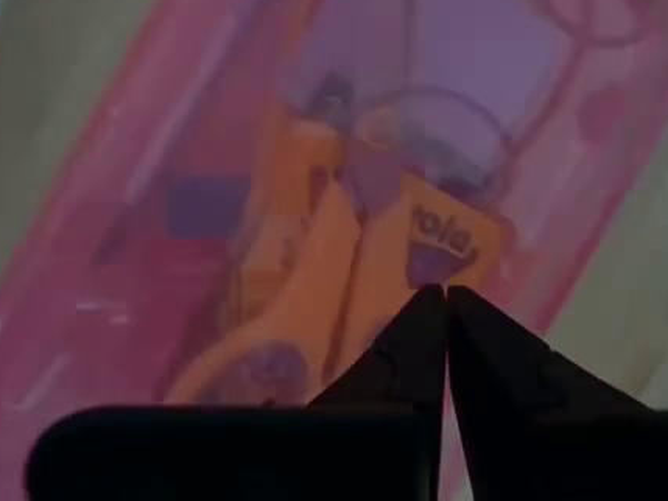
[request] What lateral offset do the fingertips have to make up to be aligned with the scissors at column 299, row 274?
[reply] Left by 0.048 metres.
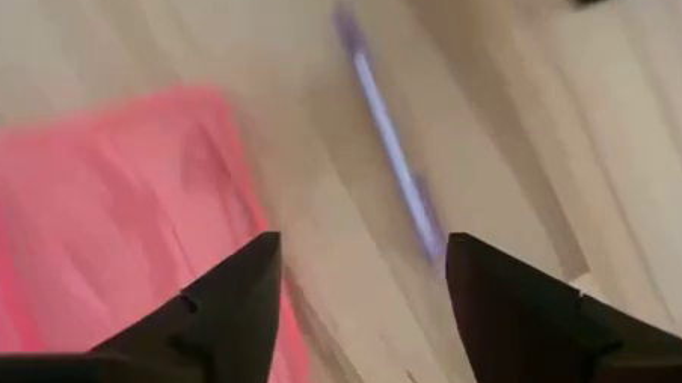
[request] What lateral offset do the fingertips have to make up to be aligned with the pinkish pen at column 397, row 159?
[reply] Right by 0.026 metres.
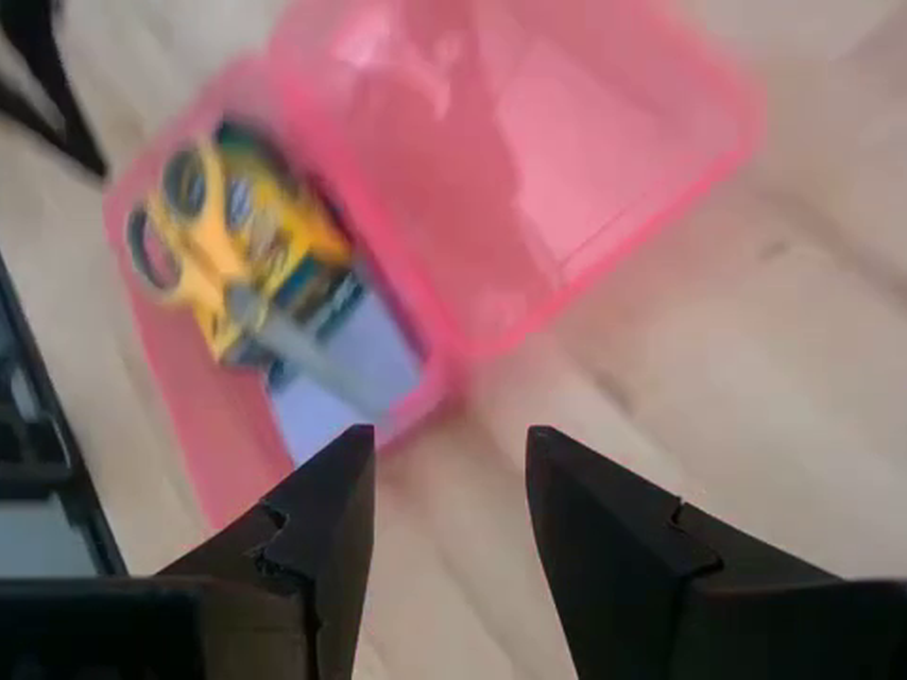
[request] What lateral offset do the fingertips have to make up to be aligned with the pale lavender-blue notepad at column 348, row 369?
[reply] Left by 0.034 metres.
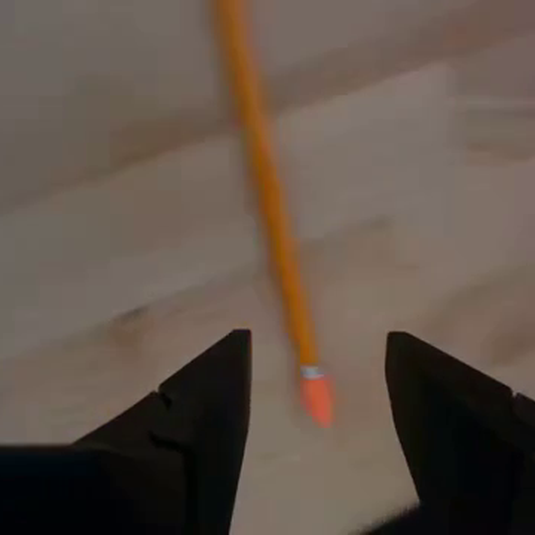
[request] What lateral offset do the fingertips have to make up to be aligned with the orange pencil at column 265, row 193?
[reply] Left by 0.015 metres.
